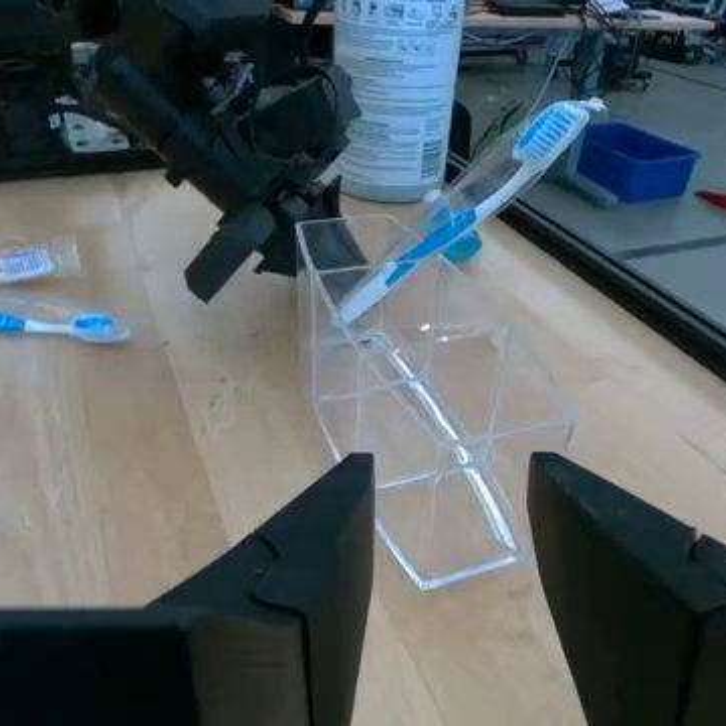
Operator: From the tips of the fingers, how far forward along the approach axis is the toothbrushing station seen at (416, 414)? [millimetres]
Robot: 216 millimetres.
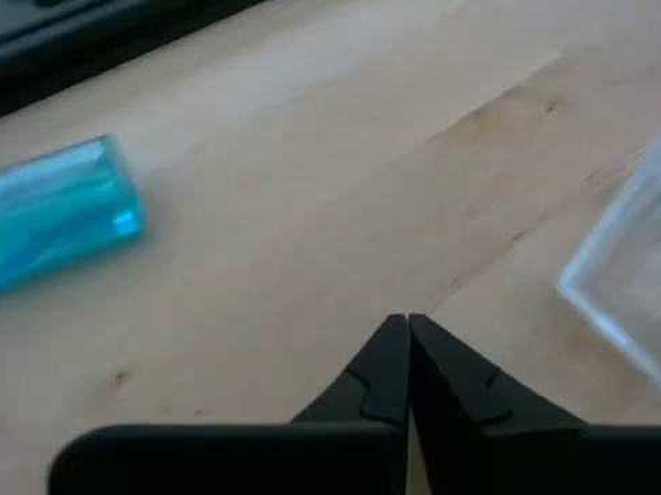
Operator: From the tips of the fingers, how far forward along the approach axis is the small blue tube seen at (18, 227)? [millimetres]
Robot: 23 millimetres.
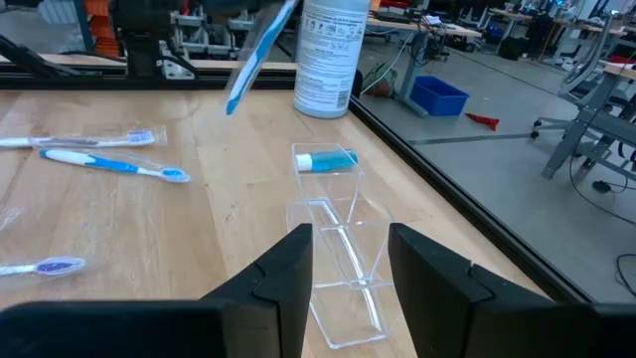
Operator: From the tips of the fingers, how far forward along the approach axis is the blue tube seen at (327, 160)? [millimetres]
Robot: 332 millimetres.
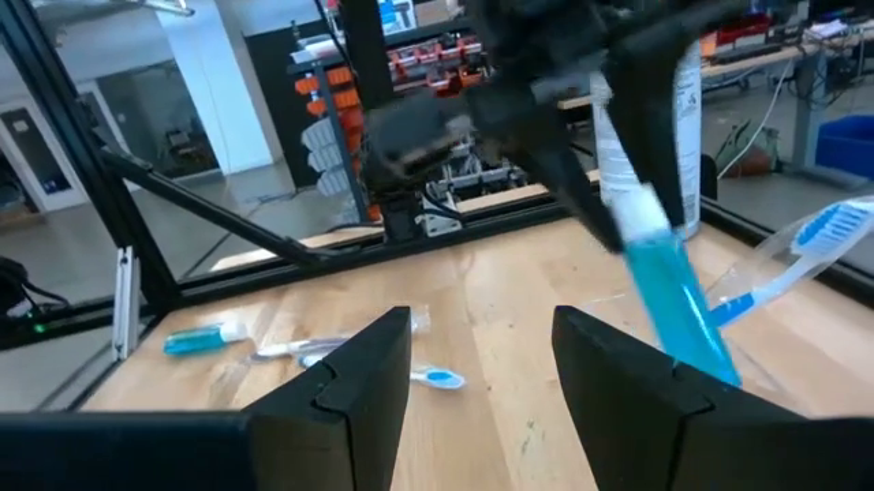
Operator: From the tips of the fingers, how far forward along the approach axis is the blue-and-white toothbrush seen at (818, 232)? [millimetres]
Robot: 85 millimetres.
